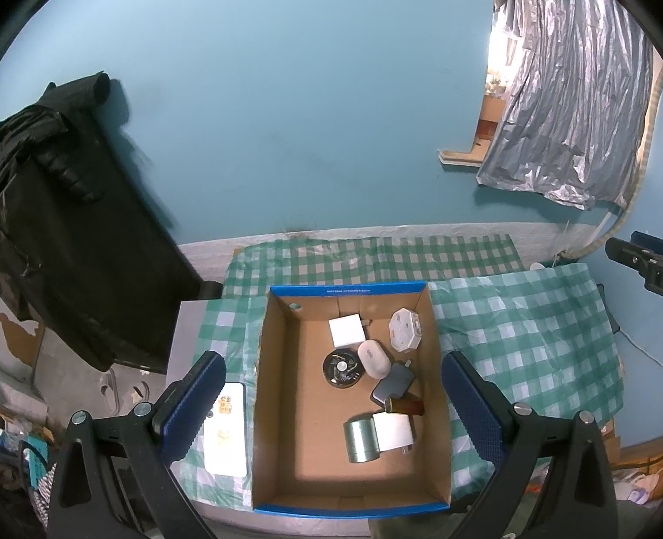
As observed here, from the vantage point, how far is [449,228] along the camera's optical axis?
944mm

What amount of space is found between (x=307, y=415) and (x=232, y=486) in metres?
0.180

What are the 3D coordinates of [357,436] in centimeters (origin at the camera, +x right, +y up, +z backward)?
(3.5, -22.5, -30.5)

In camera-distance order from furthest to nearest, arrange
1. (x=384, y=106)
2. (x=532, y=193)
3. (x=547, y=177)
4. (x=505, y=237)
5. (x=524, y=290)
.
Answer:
(x=505, y=237) > (x=532, y=193) > (x=547, y=177) > (x=384, y=106) > (x=524, y=290)

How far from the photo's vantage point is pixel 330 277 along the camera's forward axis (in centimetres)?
92.1

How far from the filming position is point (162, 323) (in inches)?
33.40

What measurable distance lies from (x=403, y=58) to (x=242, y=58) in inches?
14.96

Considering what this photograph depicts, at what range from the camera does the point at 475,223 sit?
36.43 inches

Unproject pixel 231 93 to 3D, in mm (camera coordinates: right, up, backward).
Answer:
(-253, 448, -530)

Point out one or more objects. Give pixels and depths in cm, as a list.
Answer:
- cardboard box [273, 395]: 33.9 cm

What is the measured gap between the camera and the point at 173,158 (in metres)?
0.666

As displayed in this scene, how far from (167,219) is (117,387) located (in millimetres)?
1054

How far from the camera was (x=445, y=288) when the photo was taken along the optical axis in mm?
470

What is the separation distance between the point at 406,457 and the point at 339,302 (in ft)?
0.865

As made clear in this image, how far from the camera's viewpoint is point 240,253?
0.980 m

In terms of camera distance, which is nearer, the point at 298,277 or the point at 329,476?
the point at 329,476

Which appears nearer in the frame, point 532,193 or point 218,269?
point 532,193

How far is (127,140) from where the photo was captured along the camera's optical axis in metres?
0.572
